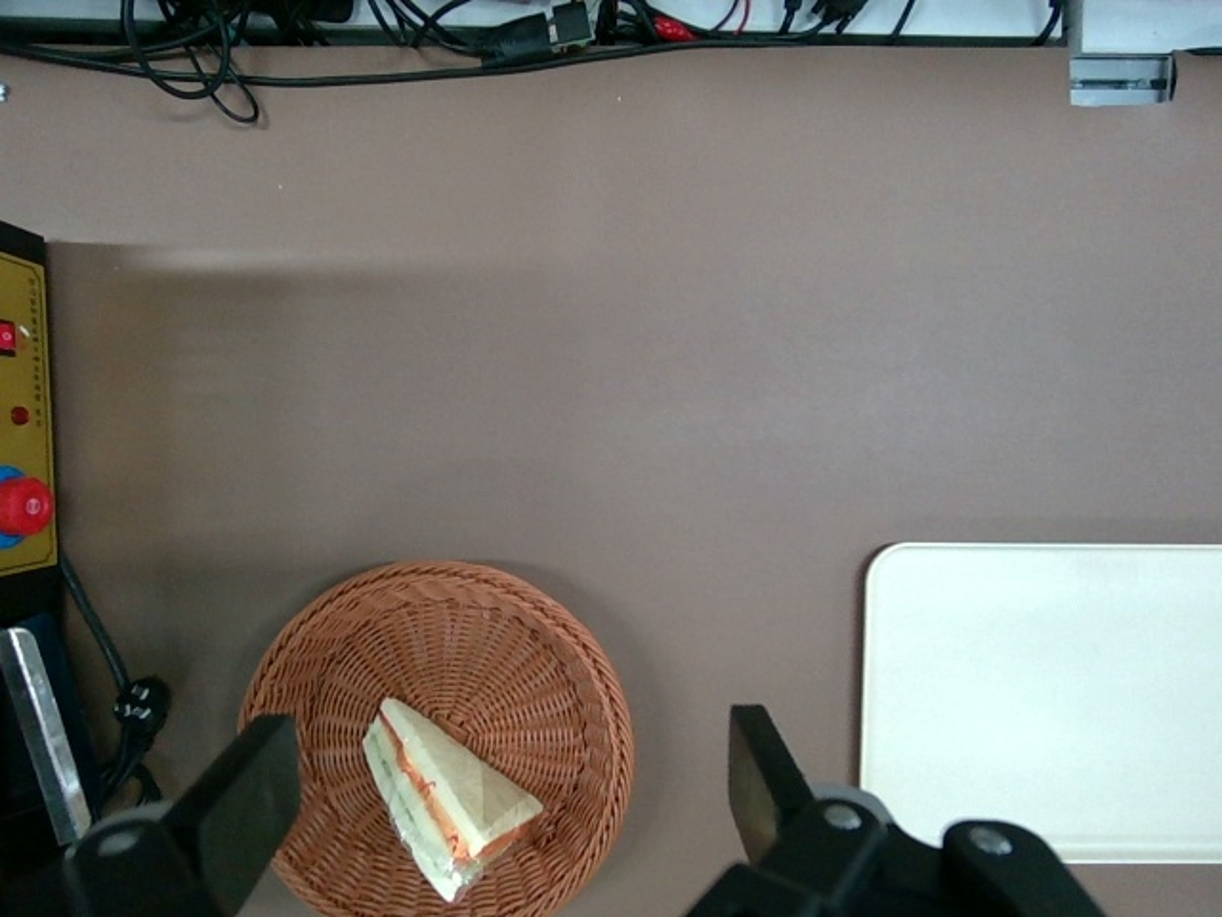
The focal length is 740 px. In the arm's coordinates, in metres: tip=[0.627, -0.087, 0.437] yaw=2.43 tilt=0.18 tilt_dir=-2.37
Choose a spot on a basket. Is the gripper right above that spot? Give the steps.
Basket: pixel (556, 669)
Where the gripper would land: (591, 540)
Error right in the image ≈ -0.029 m
Error up in the image ≈ -0.101 m
Image right, in the arm's axes = (cos(yaw), sin(yaw)) = (cos(2.43), sin(2.43)) = (-0.757, 0.653)
Image up, in the arm's axes = (-sin(yaw), cos(yaw)) = (-0.653, -0.757)
Move = error right × image right + error up × image up = -0.029 × (-0.757, 0.653) + (-0.101) × (-0.653, -0.757) = (0.088, 0.058) m
Goal = tip + move = (0.627, -0.087) + (0.088, 0.058) = (0.715, -0.029) m
Distance to move = √(0.088² + 0.058²) = 0.105 m
Lined up (within 0.02 m)? 0.105 ≥ 0.02, so no
